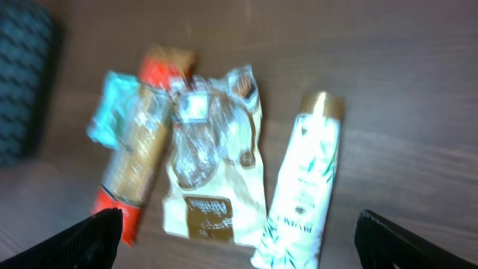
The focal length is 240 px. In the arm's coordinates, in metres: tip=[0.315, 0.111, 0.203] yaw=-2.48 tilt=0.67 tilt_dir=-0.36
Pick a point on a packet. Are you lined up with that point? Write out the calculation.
Packet: at (214, 199)
Where the gripper would land if it went straight down: (301, 186)
Offset right in the picture ≈ -0.116 m
Offset up in the picture ≈ -0.022 m
Picture right, in the arm's axes = (cos(yaw), sin(yaw)) = (cos(-2.48), sin(-2.48)) = (-0.789, -0.614)
Picture up, in the arm's axes = (-sin(yaw), cos(yaw)) = (0.614, -0.789)
Move = offset right * picture right + offset up * picture up = -0.116 * (-0.789, -0.614) + (-0.022) * (0.614, -0.789) = (0.078, 0.089) m
Goal = tip + move = (0.315, 0.111) + (0.078, 0.089) = (0.393, 0.200) m
Distance to move = sqrt(0.078^2 + 0.089^2) = 0.118 m
Lined up (within 0.02 m)? 0.118 >= 0.02, so no
